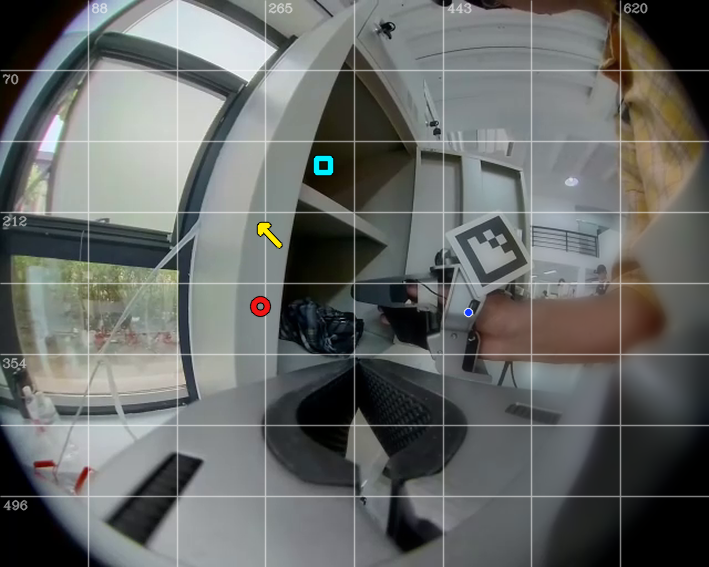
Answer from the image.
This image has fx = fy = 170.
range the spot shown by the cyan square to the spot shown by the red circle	52.3 centimetres
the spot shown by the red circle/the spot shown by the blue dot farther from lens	the spot shown by the blue dot
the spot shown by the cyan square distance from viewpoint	45.4 centimetres
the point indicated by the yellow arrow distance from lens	8.8 centimetres
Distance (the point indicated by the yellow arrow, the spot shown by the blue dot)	16.2 centimetres
